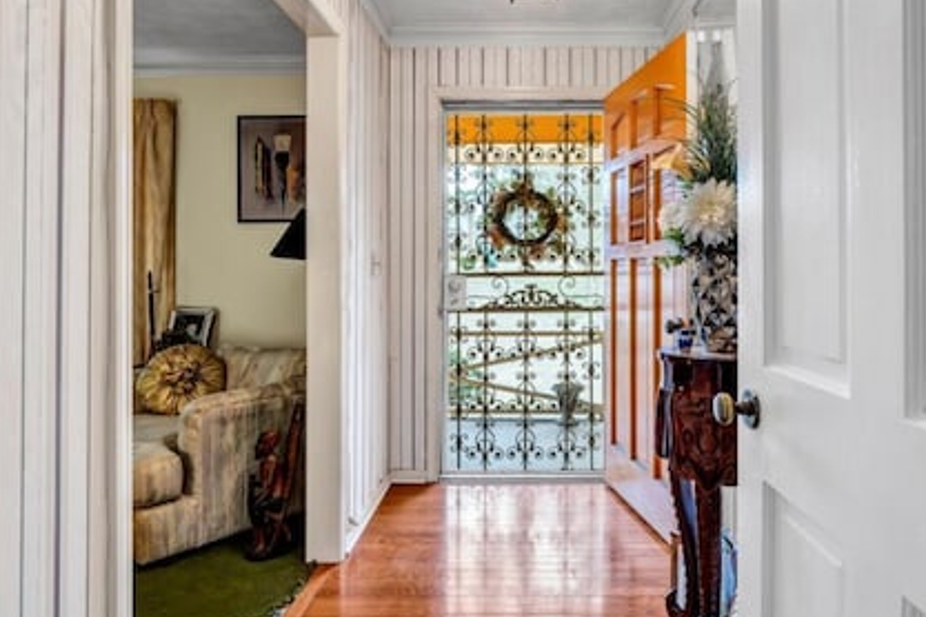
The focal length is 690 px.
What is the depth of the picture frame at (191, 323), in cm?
426.2
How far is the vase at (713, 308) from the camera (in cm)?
197.3
